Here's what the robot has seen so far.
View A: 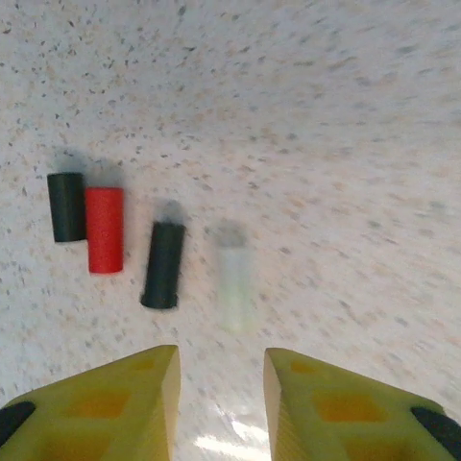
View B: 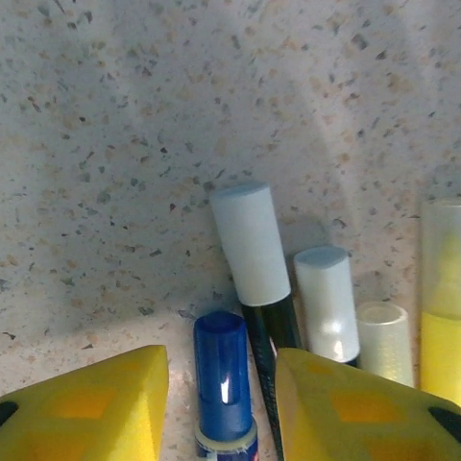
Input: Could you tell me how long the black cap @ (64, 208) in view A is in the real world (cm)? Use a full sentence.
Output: Lengthwise, the black cap @ (64, 208) in view A comes in at around 3.0 centimetres.
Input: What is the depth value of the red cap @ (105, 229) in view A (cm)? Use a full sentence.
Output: The distance from the camera to the red cap @ (105, 229) in view A is 16.1 centimetres.
